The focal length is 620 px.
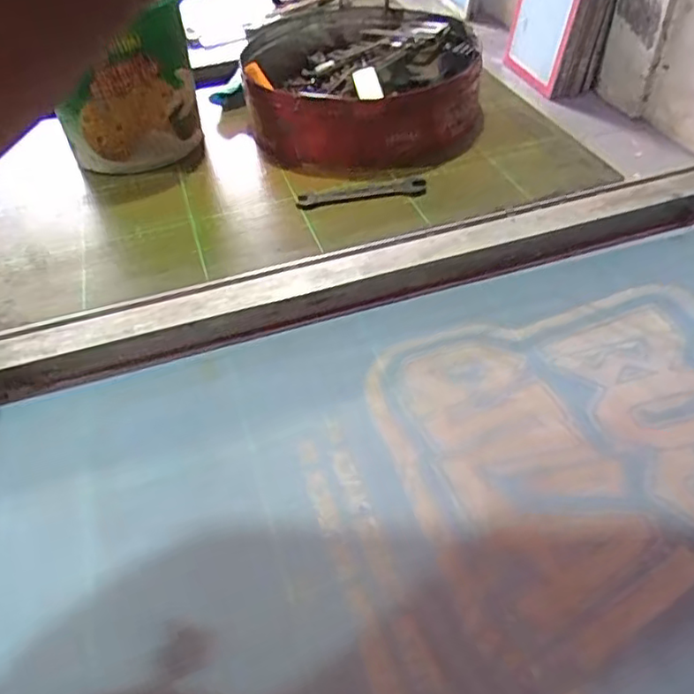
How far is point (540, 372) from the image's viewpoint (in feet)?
1.38

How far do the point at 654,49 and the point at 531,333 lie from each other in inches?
91.49

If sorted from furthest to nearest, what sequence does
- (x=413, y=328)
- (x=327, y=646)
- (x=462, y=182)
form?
(x=462, y=182) > (x=413, y=328) > (x=327, y=646)

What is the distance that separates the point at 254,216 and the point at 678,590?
452 millimetres

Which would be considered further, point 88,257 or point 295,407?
point 88,257

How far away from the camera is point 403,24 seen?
748 mm

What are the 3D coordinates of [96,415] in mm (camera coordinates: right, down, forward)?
(-172, 47, 426)

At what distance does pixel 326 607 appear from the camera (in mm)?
323

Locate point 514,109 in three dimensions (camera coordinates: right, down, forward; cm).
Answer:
(18.7, -26.6, 69.2)

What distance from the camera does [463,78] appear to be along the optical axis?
0.61m

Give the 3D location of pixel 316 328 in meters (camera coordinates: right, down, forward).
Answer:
(-0.023, -0.014, 0.466)

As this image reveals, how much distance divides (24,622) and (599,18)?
108.02 inches

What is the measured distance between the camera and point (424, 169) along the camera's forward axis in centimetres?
62.9

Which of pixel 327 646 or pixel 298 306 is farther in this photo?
pixel 298 306

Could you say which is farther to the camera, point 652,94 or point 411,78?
point 652,94

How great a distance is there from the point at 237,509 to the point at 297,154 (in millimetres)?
406

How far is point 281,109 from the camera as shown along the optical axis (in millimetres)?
616

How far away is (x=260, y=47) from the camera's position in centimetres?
71.8

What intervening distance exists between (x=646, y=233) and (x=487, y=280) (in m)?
0.15

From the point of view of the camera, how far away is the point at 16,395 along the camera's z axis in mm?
438

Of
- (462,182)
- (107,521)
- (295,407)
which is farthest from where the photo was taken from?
(462,182)

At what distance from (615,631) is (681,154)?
242.3 cm

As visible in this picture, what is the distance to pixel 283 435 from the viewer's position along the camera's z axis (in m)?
0.40
